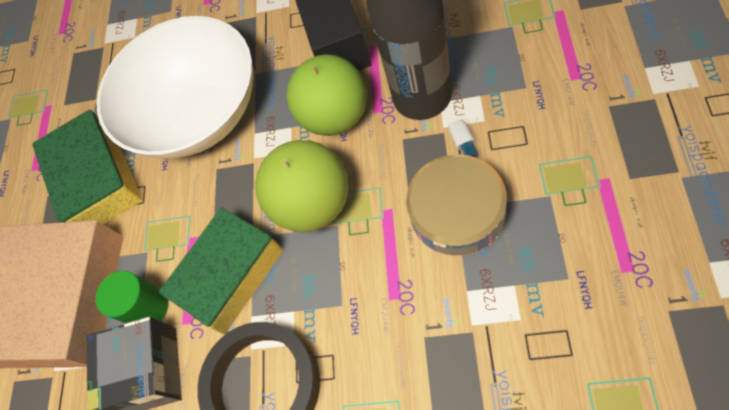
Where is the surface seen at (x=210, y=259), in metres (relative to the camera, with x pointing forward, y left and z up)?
(0.513, 0.136, -0.048)

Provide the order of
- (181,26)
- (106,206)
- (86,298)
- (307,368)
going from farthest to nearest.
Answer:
(181,26) > (106,206) > (86,298) > (307,368)

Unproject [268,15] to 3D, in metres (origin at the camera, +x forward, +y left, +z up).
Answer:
(0.668, 0.110, 0.217)

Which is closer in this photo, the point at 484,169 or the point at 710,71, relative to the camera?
the point at 484,169

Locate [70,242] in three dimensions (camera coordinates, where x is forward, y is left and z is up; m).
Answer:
(0.539, 0.272, -0.035)

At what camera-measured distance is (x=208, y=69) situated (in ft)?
2.101

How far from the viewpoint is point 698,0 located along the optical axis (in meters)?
0.565

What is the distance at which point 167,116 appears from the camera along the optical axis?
2.071 ft

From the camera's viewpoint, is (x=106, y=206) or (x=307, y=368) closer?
(x=307, y=368)

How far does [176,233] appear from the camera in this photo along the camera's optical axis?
0.574 m

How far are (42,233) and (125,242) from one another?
0.073m

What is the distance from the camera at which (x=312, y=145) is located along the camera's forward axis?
0.505 meters

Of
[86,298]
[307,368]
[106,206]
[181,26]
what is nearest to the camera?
[307,368]

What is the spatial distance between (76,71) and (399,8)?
44.8 centimetres

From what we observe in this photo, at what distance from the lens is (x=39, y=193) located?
0.629 m

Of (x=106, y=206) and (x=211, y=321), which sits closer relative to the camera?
(x=211, y=321)

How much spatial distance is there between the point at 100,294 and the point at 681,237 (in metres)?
0.491

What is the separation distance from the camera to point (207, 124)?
0.617 meters

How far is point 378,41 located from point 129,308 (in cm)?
30.8

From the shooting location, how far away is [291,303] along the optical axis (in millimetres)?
521

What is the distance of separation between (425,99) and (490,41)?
11.3 centimetres

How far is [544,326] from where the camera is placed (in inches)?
18.52

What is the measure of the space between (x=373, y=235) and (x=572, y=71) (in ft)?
0.817
